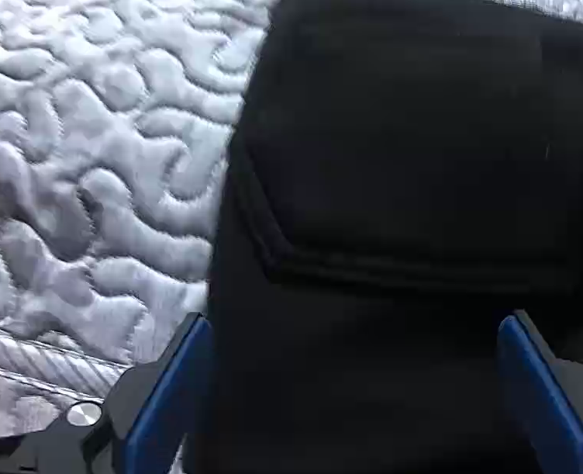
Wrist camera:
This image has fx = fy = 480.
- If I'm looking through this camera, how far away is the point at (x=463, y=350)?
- Roughly 122mm
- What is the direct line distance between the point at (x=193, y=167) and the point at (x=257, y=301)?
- Roughly 72mm
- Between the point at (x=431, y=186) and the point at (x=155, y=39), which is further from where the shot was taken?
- The point at (x=155, y=39)
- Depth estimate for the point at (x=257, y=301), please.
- Roughly 130mm
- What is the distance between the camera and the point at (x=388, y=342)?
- Roughly 123mm
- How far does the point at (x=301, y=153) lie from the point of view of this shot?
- Roughly 139mm
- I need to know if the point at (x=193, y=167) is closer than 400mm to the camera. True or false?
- True
